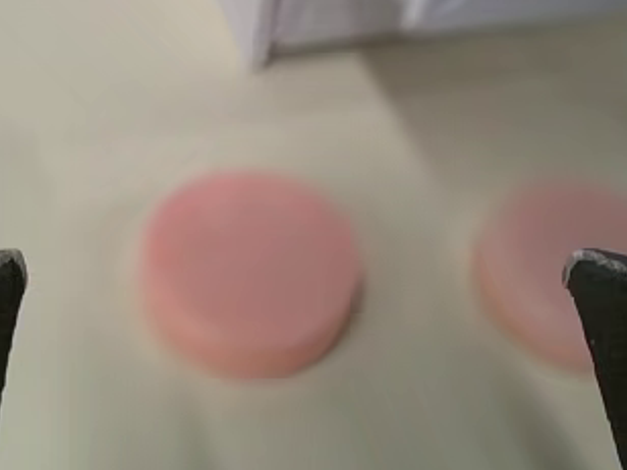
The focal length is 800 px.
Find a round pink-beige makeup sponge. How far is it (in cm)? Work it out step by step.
Position in the image: (249, 271)
Opposite edges: (141, 274), (361, 274)
Size in pixels = 361 - 141 = 220 px
Real size: about 5.3 cm
Depth = focal length * real size / size in pixels = 800 * 5.3 / 220 = 19.3 cm
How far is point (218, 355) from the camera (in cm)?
18.5
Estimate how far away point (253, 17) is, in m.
0.24
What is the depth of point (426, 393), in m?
0.19
